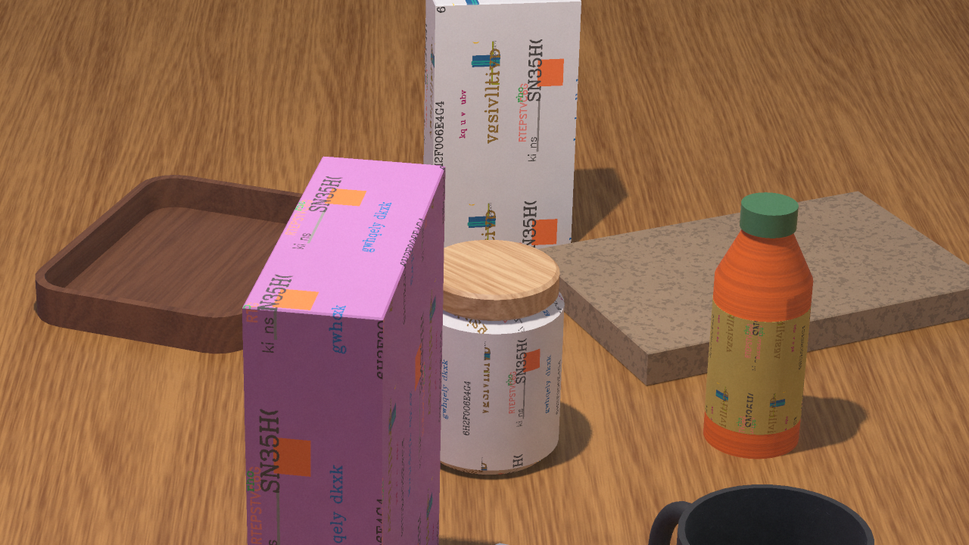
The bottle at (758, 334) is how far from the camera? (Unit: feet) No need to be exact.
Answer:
4ft
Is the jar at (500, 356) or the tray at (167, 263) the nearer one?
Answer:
the jar
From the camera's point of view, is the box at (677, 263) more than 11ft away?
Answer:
no
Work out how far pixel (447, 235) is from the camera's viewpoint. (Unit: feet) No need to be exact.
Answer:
5ft
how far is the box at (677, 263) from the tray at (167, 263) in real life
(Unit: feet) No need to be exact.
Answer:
1ft
